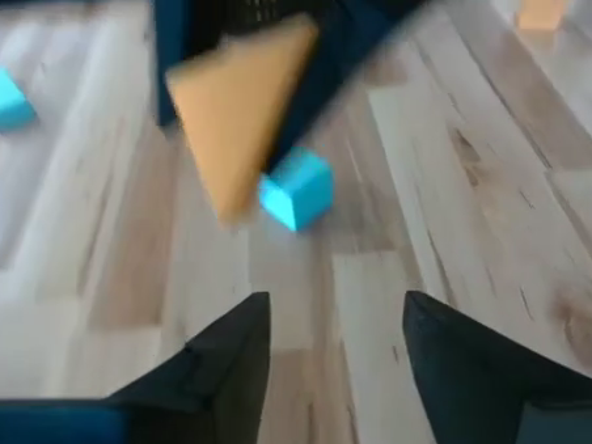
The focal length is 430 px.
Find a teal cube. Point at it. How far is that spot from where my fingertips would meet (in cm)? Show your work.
Where the fingertips would meet: at (343, 314), depth ~ 11.0 cm
Teal cube: at (296, 189), depth ~ 22.3 cm
Ahead = object depth - fingertip depth = 22.3 - 11.0 = 11.3 cm
Right of the fingertips ~ -1.4 cm
Down from the fingertips ~ -4.6 cm
Distance = sqrt(ahead**2 + right**2 + down**2) = sqrt(11.3**2 + (-1.4)**2 + (-4.6)**2) = 12.3 cm
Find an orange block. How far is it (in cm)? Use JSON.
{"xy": [232, 85], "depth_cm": 11.0}
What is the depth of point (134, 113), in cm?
32.1
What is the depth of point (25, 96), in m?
0.34
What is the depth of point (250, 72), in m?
0.11
